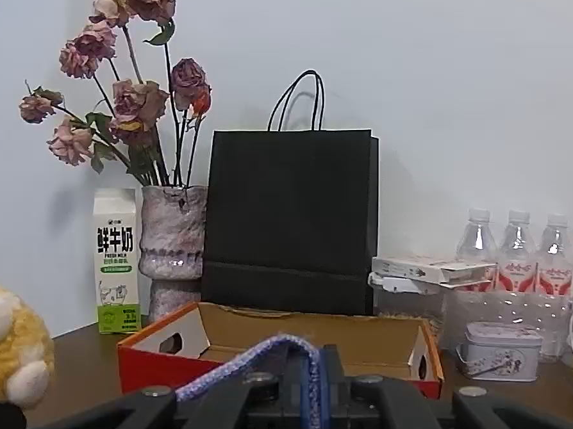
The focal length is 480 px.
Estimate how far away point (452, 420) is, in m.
0.085
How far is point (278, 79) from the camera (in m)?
0.787
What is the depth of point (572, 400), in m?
0.512
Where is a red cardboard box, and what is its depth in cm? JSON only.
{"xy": [198, 331], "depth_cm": 66.4}
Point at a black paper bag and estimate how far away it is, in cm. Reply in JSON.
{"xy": [290, 239], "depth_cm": 68.5}
